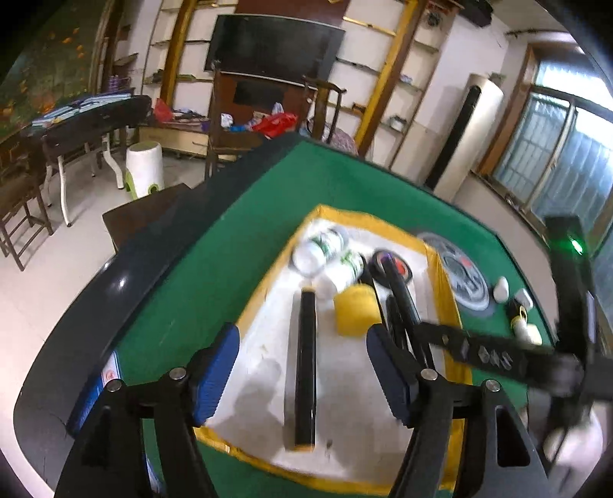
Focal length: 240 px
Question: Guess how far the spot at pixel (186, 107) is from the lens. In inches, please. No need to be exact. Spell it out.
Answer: Seventy-eight inches.

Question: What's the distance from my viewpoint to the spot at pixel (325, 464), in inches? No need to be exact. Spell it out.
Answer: Five inches.

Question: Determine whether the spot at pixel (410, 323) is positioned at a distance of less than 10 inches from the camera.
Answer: Yes.

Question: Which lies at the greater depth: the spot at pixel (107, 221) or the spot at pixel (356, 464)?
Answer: The spot at pixel (107, 221).

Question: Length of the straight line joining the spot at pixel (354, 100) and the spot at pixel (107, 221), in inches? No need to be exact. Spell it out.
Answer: Eighty-six inches.

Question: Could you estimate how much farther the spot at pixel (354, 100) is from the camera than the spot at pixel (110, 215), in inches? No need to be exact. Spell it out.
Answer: Forty-seven inches.

